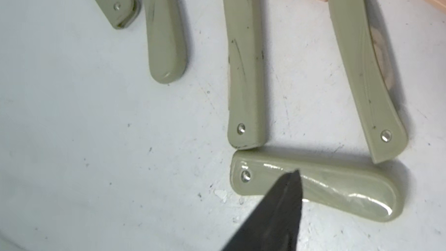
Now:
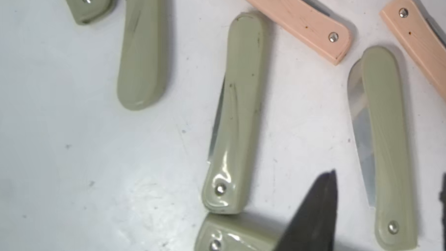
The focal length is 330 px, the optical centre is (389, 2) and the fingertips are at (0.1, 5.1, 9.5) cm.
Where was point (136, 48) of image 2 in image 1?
[156, 33]
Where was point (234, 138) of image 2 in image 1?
[244, 85]
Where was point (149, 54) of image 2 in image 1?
[167, 35]
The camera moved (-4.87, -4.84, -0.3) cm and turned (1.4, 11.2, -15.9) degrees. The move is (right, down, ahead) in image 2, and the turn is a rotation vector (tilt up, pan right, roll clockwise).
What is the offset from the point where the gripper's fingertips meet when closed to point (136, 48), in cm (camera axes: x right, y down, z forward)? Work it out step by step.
In image 1: (156, 33)
Lens distortion: small
Corrected for the turn = (156, 33) rotated by (-1.4, -11.2, 15.9) degrees = (42, -40)
Disparity in x = 42 - 136 = -94 px
Pixels from centre = 42 - 389 = -347 px
Depth = (focal length * move right - pixels from centre * move ahead) / disparity = (330 * (-4.87) - (-347) * (-0.3)) / (-94) = (-1607.1 - 104.1) / (-94) = -1711.2 / (-94) = 18.2 cm
Right of the camera = (x - centre x) * depth / focal length = (136 - 389) * 18.2 / 330 = -14.0 cm
Down from the camera = (y - centre y) * depth / focal length = (48 - 2) * 18.2 / 330 = 2.5 cm
Offset = (right, down, depth) - fingertips = (-14.0, 2.5, 18.2) - (0.1, 5.1, 9.5) = (-14.1, -2.6, 8.7) cm
Between the fingers? no
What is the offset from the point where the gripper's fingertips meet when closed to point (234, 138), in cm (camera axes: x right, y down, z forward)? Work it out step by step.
In image 1: (244, 85)
Lens distortion: small
Corrected for the turn = (244, 85) rotated by (-1.4, -11.2, 15.9) degrees = (137, 46)
Disparity in x = 137 - 234 = -97 px
Pixels from centre = 137 - 389 = -252 px
Depth = (focal length * move right - pixels from centre * move ahead) / disparity = (330 * (-4.87) - (-252) * (-0.3)) / (-97) = (-1607.1 - 75.6) / (-97) = -1682.7 / (-97) = 17.3 cm
Right of the camera: about -8.2 cm
Down from the camera: about 6.7 cm
Offset = (right, down, depth) - fingertips = (-8.2, 6.7, 17.3) - (0.1, 5.1, 9.5) = (-8.3, 1.6, 7.8) cm
Between the fingers? no
